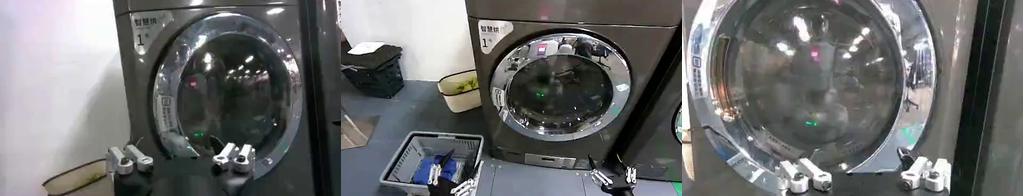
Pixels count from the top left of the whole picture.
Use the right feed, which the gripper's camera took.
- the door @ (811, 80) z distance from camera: 528 millimetres
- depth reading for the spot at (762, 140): 539 millimetres
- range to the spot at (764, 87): 538 millimetres
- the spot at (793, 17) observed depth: 492 millimetres
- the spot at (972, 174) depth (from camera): 530 millimetres
